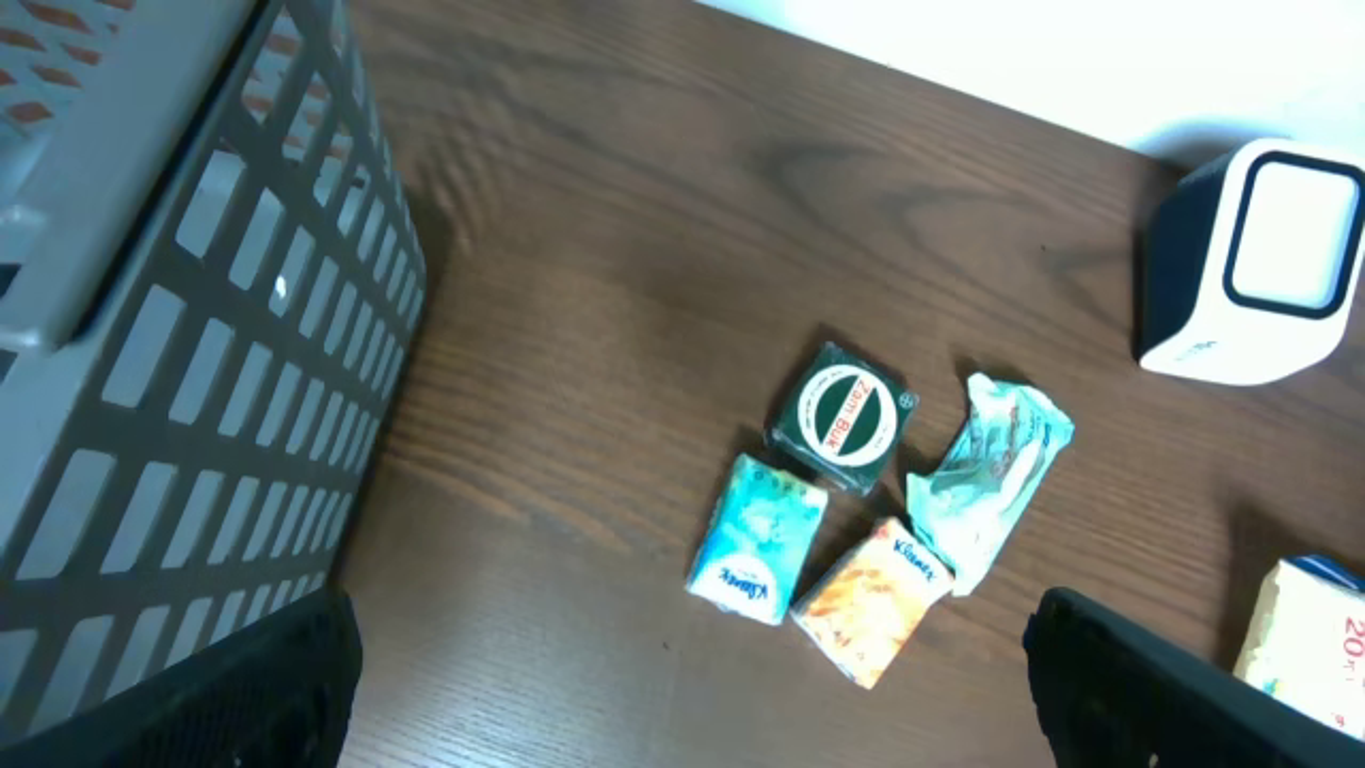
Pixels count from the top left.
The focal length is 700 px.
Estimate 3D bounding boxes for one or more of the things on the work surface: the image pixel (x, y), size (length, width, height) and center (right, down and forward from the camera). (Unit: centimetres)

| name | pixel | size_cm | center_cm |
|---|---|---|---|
| crumpled light green wrapper | [967, 508] | [11.7, 6.1, 4.1] | [16.3, 5.0, 38.3] |

